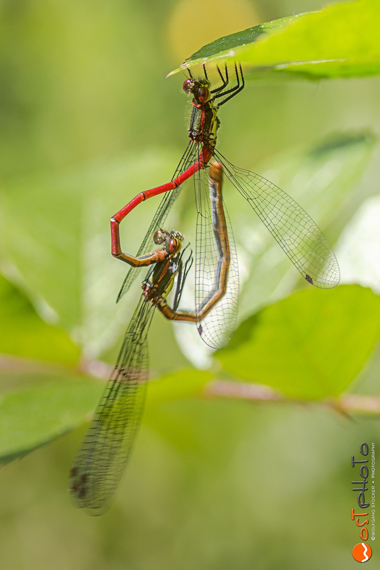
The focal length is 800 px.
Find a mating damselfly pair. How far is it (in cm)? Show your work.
Location: (176, 265)
Edges: (83, 505), (241, 67)
Span in the image = √((241 − 83)² + (505 − 67)²) = 466 px
Real span ≈ 5.3 cm
Distance from the camera = focal length × real span ÷ span in the image = 800 × 5.3 ÷ 466 = 9.1 cm
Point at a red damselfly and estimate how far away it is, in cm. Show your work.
Location: (132, 355)
Edges: (80, 506), (220, 164)
Span in the image = √((220 − 80)² + (506 − 164)²) = 370 px
Real span ≈ 4.2 cm
Distance from the camera = focal length × real span ÷ span in the image = 800 × 4.2 ÷ 370 = 9.1 cm
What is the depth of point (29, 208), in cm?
10.2
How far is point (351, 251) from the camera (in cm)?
8.5
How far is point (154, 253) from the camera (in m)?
0.090
